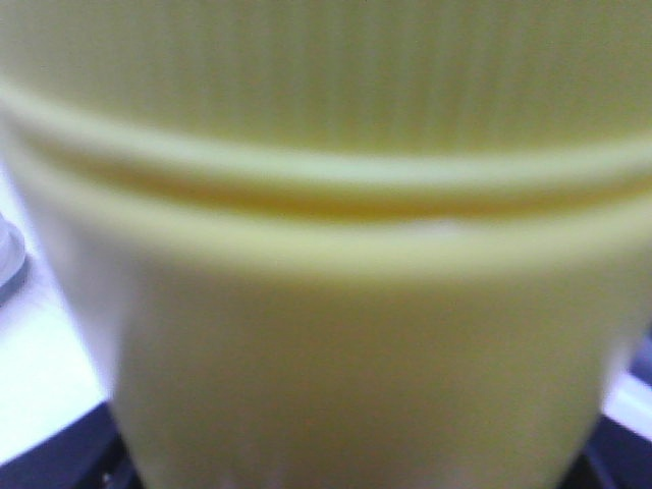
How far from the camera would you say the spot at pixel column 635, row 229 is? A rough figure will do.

~0.28 meters

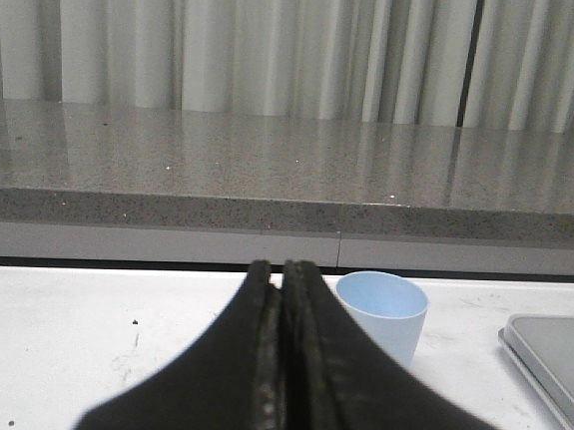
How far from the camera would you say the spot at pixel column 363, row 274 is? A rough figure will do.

~0.44 meters

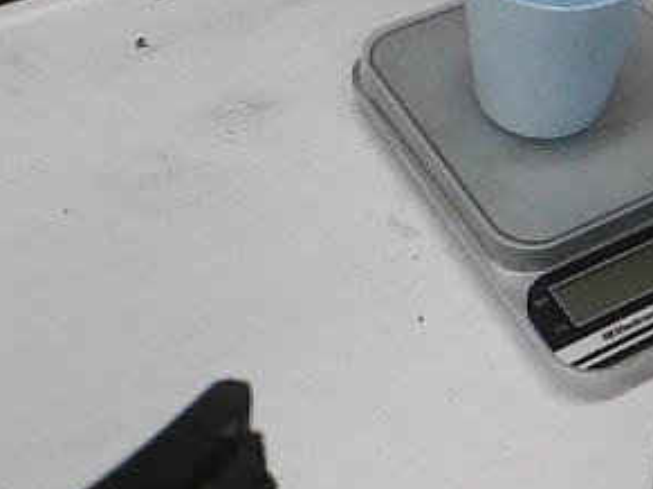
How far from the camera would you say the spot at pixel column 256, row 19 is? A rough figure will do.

~0.57 meters

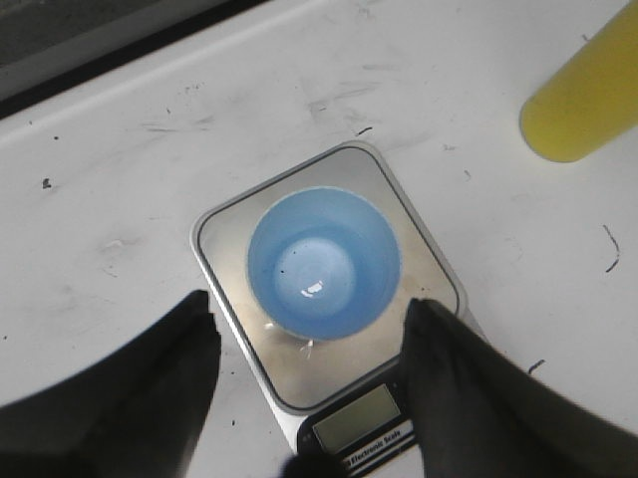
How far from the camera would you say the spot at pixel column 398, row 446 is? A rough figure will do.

~0.31 meters

